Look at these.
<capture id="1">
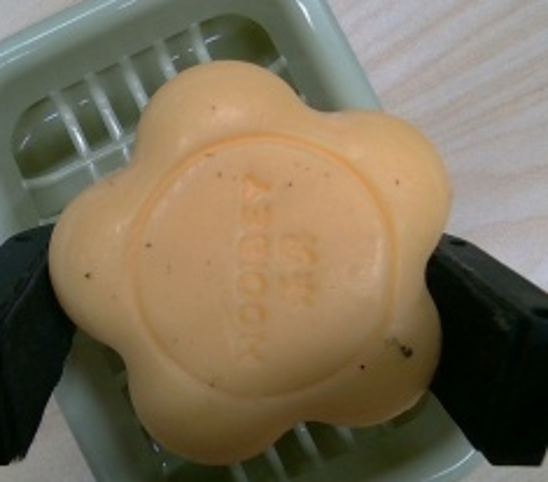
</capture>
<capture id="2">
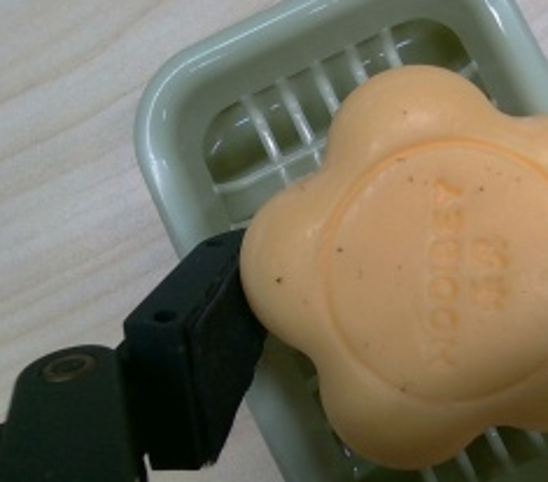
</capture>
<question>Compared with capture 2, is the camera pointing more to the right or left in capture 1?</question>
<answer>right</answer>
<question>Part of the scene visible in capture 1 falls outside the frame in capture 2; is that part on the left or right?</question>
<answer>right</answer>
